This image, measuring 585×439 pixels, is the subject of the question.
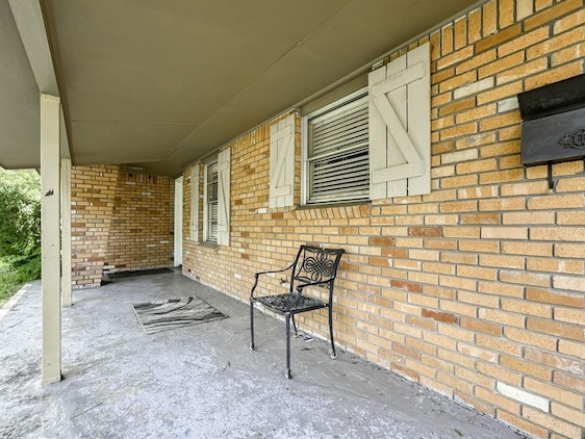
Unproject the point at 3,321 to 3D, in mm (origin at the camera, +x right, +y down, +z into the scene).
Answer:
(-3408, 1219, 3548)

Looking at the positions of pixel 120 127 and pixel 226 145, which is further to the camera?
pixel 226 145

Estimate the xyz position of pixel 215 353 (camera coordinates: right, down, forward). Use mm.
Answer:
(-688, 1213, 2640)

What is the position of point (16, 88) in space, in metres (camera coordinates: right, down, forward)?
(-2.14, -1.01, 2.38)

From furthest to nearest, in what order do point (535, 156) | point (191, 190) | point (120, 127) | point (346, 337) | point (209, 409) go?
point (191, 190) → point (120, 127) → point (346, 337) → point (209, 409) → point (535, 156)

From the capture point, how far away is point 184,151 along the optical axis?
533 centimetres

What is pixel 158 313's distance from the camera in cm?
385

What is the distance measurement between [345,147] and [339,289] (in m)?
1.40

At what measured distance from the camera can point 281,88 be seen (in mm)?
2900

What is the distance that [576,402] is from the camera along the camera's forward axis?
1.36m

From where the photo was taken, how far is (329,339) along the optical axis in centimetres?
282

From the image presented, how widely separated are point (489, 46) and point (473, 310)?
1.60m

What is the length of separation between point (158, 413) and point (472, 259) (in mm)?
2149

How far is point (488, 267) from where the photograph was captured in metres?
1.69

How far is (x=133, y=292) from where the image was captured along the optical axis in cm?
506

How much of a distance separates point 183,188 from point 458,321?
257 inches

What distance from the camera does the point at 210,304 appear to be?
430cm

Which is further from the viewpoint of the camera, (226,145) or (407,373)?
(226,145)

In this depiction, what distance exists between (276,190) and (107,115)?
1.96 meters

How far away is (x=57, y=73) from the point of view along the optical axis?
2230 millimetres

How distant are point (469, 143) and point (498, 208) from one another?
17.5 inches

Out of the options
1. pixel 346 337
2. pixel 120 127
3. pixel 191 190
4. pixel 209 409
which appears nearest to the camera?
pixel 209 409
